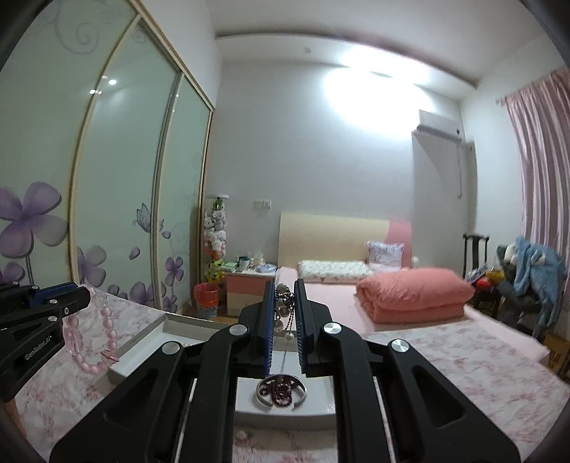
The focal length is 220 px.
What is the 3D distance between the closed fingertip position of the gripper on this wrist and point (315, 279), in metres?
1.715

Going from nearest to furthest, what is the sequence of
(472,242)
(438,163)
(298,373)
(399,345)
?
(399,345) → (298,373) → (472,242) → (438,163)

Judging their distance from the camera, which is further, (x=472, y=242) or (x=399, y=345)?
(x=472, y=242)

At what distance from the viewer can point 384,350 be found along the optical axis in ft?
0.221

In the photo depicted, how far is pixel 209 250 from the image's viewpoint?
2128mm

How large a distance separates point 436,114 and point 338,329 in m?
3.396

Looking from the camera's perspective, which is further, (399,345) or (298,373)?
(298,373)

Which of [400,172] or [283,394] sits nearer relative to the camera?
[283,394]

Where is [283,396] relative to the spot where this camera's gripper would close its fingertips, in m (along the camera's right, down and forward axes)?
(-0.003, 0.180, 0.100)

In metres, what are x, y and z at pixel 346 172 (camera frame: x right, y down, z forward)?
(0.664, -0.632, 2.258)

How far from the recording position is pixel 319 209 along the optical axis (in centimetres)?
227.6

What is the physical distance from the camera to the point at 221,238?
6.994 feet

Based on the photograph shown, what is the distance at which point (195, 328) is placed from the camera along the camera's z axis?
369 millimetres

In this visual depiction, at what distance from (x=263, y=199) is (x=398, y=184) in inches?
60.69

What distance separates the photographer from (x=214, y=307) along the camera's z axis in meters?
1.905

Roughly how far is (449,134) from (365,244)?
192.6 centimetres

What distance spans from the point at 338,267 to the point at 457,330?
1.597 metres

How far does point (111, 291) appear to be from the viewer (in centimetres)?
96.7

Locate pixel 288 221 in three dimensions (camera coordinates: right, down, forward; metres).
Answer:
(0.038, -0.099, 2.233)

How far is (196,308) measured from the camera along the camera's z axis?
202.0 cm

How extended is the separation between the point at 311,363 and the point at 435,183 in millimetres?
2930

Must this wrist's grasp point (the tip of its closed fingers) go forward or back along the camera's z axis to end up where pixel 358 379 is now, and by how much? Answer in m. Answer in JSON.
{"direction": "back", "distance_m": 0.078}

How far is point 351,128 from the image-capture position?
224.2cm

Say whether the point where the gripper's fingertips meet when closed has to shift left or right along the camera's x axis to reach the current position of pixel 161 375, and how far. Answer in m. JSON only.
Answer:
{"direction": "left", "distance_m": 0.040}

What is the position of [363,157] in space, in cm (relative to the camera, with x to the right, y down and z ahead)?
(87.0, -81.8, 224.8)

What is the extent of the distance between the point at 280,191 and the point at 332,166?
619 mm

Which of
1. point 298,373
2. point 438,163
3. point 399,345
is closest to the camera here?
point 399,345
